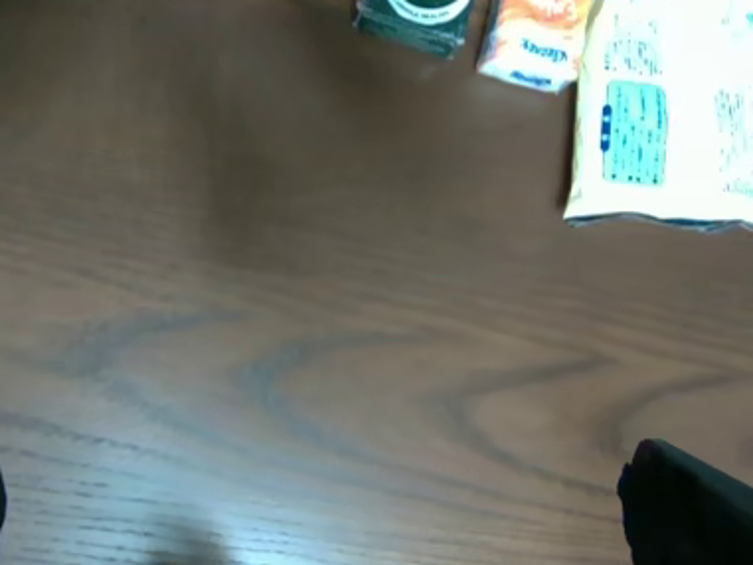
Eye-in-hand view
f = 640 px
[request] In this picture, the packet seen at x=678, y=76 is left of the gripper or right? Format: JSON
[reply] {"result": "right"}
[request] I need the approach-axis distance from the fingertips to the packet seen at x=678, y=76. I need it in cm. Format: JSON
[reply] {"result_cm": 30.0}
